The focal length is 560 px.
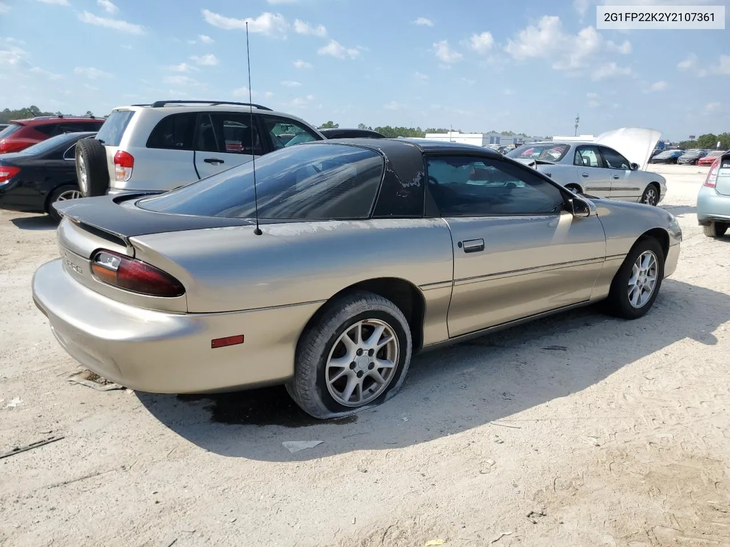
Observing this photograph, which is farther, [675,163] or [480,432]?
[675,163]

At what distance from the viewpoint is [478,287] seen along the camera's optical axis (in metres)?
3.44

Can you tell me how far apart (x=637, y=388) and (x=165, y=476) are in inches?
109

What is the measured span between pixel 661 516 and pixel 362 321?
159cm

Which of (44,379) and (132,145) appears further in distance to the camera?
(132,145)

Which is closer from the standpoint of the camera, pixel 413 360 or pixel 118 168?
pixel 413 360

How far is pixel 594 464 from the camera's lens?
2680mm

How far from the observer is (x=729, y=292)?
568 centimetres

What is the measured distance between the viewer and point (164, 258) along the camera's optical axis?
2.42 meters

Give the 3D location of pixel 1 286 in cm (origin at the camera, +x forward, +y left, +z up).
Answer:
(524, 341, -13)

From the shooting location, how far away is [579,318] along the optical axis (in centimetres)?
480

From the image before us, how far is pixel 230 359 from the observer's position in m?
2.57

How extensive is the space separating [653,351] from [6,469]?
405cm

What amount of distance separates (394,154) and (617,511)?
220cm

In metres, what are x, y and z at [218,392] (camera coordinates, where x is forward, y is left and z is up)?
(2.64, 0.69, -0.56)

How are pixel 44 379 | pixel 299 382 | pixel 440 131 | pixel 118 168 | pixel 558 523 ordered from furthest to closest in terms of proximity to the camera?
pixel 440 131, pixel 118 168, pixel 44 379, pixel 299 382, pixel 558 523

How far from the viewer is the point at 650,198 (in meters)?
11.5

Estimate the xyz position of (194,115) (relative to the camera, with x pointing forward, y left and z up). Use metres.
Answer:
(6.71, 2.05, 1.90)

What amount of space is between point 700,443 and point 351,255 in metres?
2.04

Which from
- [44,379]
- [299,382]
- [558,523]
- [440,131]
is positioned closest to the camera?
[558,523]

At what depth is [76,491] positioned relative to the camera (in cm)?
237

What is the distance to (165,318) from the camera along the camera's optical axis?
243 cm

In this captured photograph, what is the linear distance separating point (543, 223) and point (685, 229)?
23.8 ft
